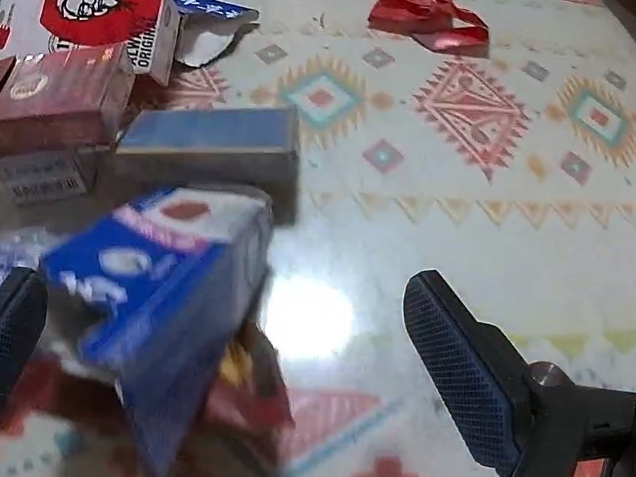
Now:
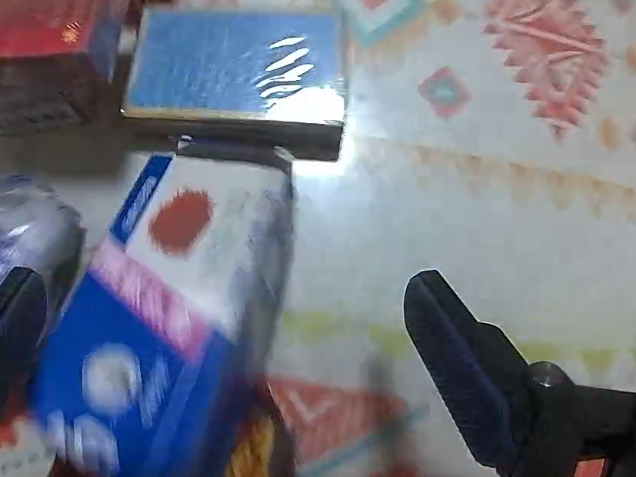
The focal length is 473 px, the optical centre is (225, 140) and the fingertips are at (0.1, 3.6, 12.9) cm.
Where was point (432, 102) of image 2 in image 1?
[373, 164]
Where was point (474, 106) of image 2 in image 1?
[409, 163]
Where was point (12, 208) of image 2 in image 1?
[25, 241]
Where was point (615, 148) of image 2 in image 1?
[546, 177]
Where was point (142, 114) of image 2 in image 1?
[141, 151]
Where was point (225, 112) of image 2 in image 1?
[205, 149]
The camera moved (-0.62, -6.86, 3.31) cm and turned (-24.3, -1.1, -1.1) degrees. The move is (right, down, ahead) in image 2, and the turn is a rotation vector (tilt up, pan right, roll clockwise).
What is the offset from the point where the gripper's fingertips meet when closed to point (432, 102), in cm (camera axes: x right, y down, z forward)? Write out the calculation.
Match in image 1: (373, 164)
Lens distortion: large, but it mostly cancels out here
Without the rotation = (373, 164) rotated by (24.3, 1.1, 1.1) degrees = (396, -43)
Parallax in y = -43 − 102 = -145 px
Pixels from centre = -43 − 140 = -183 px
Depth = (focal length × move down − pixels from centre × move ahead) / parallax = (473 × (-6.86) − (-183) × 3.31) / (-145) = (-3244.78 − (-605.73)) / (-145) = -2639.05 / (-145) = 18.2 cm
Right of the camera ≈ 8.5 cm
Down from the camera ≈ -1.5 cm
Offset = (right, down, depth) − fingertips = (8.5, -1.5, 18.2) − (0.1, 3.6, 12.9) = (8.4, -5.1, 5.3) cm
Would closing now pinch that exact spot? no
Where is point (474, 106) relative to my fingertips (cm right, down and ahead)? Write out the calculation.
Match in image 1: (409, 163)
Lens distortion: large, but it mostly cancels out here
Without the rotation = (409, 163) rotated by (24.3, 1.1, 1.1) degrees = (435, -43)
Parallax in y = -43 − 106 = -149 px
Pixels from centre = -43 − 140 = -183 px
Depth = (focal length × move down − pixels from centre × move ahead) / parallax = (473 × (-6.86) − (-183) × 3.31) / (-149) = (-3244.78 − (-605.73)) / (-149) = -2639.05 / (-149) = 17.7 cm
Right of the camera ≈ 10.4 cm
Down from the camera ≈ -1.4 cm
Offset = (right, down, depth) − fingertips = (10.4, -1.4, 17.7) − (0.1, 3.6, 12.9) = (10.3, -5.0, 4.8) cm
Would closing now pinch that exact spot? no
